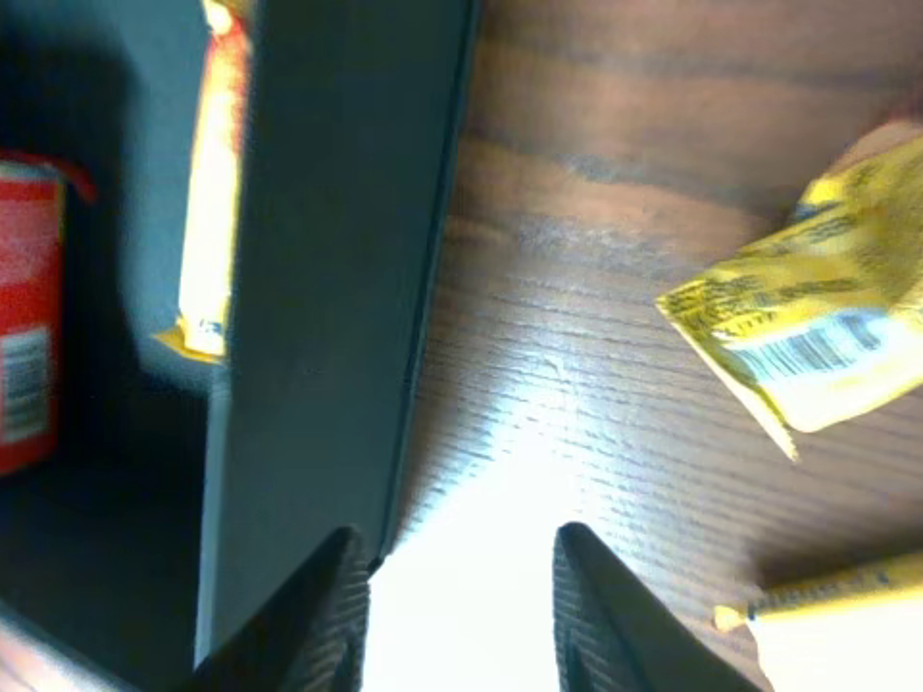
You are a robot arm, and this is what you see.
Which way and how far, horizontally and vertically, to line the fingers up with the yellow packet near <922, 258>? The in-plane displacement between the gripper axis and the yellow packet near <922, 258> amounts to 7.8 cm right and 4.1 cm up.
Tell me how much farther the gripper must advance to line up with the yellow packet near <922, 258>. The forward distance from the fingertips along the tool axis to the yellow packet near <922, 258> is 2.8 cm.
